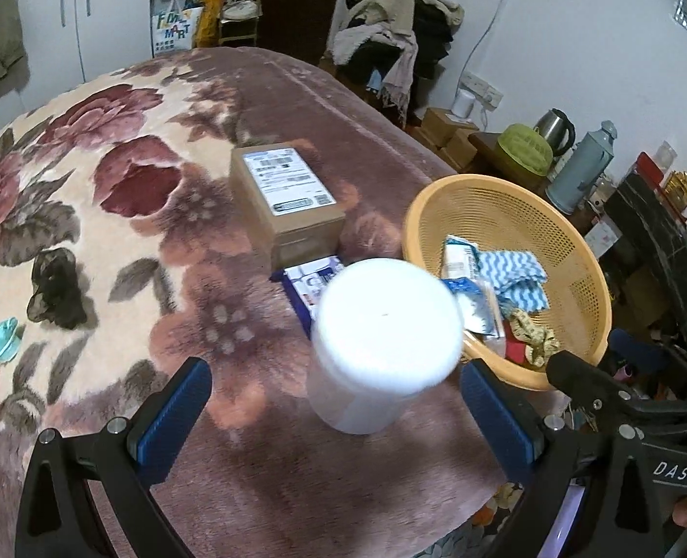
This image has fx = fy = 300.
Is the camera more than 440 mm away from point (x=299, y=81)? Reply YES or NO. YES
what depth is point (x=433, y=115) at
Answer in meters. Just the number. 1.320
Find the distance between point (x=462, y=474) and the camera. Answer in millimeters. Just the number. 241
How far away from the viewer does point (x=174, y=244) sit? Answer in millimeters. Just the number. 335
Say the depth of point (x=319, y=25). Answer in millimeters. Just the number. 1760
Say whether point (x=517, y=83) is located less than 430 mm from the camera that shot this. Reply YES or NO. NO
